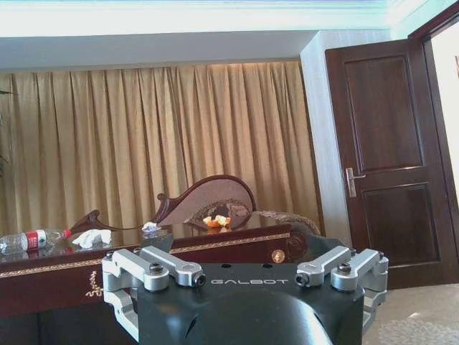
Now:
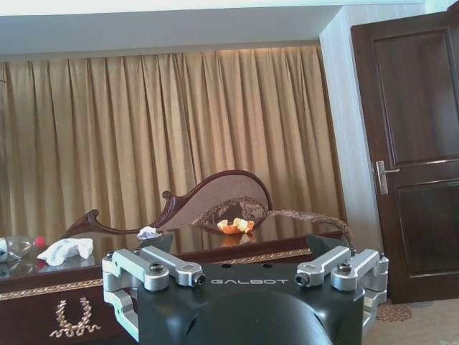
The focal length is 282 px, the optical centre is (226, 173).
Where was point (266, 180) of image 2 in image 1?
[252, 184]
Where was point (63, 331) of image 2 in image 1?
[93, 293]
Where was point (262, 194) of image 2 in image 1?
[247, 196]
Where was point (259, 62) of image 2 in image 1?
[246, 75]
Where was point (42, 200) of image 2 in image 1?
[45, 201]
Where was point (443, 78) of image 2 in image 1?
[403, 97]
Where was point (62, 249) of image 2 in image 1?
[89, 236]
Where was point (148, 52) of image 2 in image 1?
[144, 66]
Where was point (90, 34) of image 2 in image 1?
[93, 51]
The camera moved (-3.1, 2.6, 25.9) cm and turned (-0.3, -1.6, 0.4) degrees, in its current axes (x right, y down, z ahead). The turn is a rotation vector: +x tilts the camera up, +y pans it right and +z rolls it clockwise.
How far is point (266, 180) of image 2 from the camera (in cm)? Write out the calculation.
In image 1: (252, 184)
Lens distortion: small
Corrected for the turn = (252, 184) rotated by (0.3, 1.6, -0.4) degrees = (260, 182)
Shift in x = 260 − 266 = -6 px, too small to triangulate
Estimated depth ≈ 280.1 cm
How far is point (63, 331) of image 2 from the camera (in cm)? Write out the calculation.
In image 1: (93, 293)
Lens distortion: small
Corrected for the turn = (93, 293) rotated by (0.3, 1.6, -0.4) degrees = (104, 291)
Shift in x = 104 − 63 = 41 px
Pixels from centre = 104 − 226 = -122 px
Depth = (focal length × move right − pixels from centre × move ahead) ÷ shift = (282 × (-3.1) − (-122) × 25.9) ÷ 41 = (-874.2 − (-3159.8)) ÷ 41 = 2285.6 ÷ 41 = 55.7 cm
